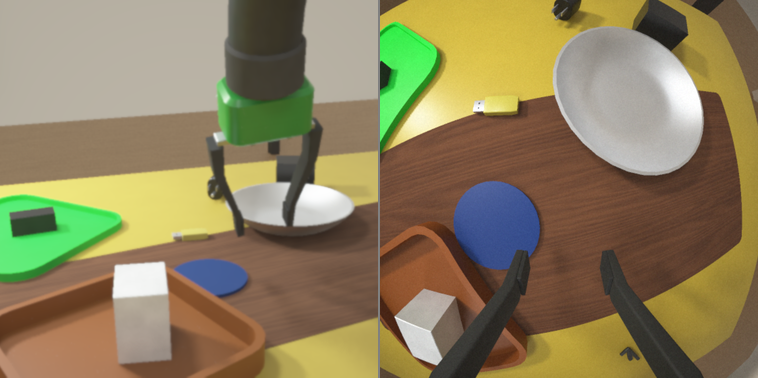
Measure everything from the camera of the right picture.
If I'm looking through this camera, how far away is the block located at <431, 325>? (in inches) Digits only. 3.9
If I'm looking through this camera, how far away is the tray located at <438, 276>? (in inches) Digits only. 6.0
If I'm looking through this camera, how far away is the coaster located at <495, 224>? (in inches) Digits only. 6.4
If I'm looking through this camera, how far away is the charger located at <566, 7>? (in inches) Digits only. 5.7
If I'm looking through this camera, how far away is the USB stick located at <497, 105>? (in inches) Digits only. 6.1
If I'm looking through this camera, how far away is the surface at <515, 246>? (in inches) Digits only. 6.5
